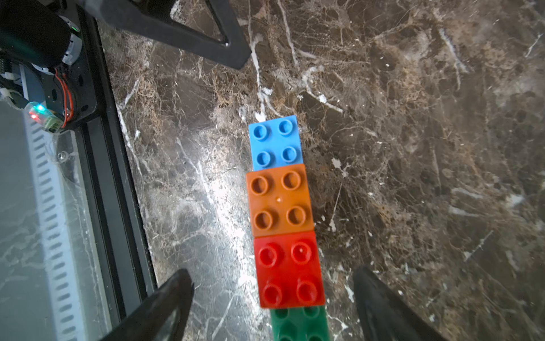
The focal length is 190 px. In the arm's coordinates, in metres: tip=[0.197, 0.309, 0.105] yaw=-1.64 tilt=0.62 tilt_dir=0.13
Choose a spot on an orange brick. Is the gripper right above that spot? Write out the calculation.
Orange brick: pixel (278, 201)
Where the gripper would land: (273, 279)
Gap right in the image ~ 0.003 m
Gap up in the image ~ 0.036 m
Image right, in the arm's axes = (cos(yaw), sin(yaw)) = (cos(-1.64), sin(-1.64)) = (-0.069, -0.998)
Image up, in the arm's axes = (-sin(yaw), cos(yaw)) = (0.998, -0.069)
Move = gap right * image right + gap up * image up = 0.003 * (-0.069, -0.998) + 0.036 * (0.998, -0.069) = (0.036, -0.005) m
Target = tip + move = (0.197, 0.309) + (0.036, -0.005) = (0.233, 0.304) m
Length of the move = sqrt(0.036**2 + (-0.005)**2) = 0.036 m
Lined up (within 0.02 m)? 0.036 >= 0.02, so no
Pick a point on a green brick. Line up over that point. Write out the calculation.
Green brick: pixel (299, 324)
Where the gripper would land: (273, 279)
Gap right in the image ~ 0.013 m
Gap up in the image ~ -0.023 m
Image right, in the arm's axes = (cos(yaw), sin(yaw)) = (cos(-1.64), sin(-1.64)) = (-0.069, -0.998)
Image up, in the arm's axes = (-sin(yaw), cos(yaw)) = (0.998, -0.069)
Move = gap right * image right + gap up * image up = 0.013 * (-0.069, -0.998) + (-0.023) * (0.998, -0.069) = (-0.024, -0.011) m
Target = tip + move = (0.197, 0.309) + (-0.024, -0.011) = (0.173, 0.298) m
Length of the move = sqrt((-0.024)**2 + (-0.011)**2) = 0.026 m
Lined up already (within 0.02 m)? 0.026 >= 0.02, so no
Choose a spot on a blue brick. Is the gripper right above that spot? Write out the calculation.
Blue brick: pixel (276, 143)
Where the gripper would land: (273, 279)
Gap right in the image ~ -0.001 m
Gap up in the image ~ 0.069 m
Image right, in the arm's axes = (cos(yaw), sin(yaw)) = (cos(-1.64), sin(-1.64)) = (-0.069, -0.998)
Image up, in the arm's axes = (-sin(yaw), cos(yaw)) = (0.998, -0.069)
Move = gap right * image right + gap up * image up = -0.001 * (-0.069, -0.998) + 0.069 * (0.998, -0.069) = (0.069, -0.004) m
Target = tip + move = (0.197, 0.309) + (0.069, -0.004) = (0.266, 0.305) m
Length of the move = sqrt(0.069**2 + (-0.004)**2) = 0.069 m
Lined up (within 0.02 m)? 0.069 >= 0.02, so no
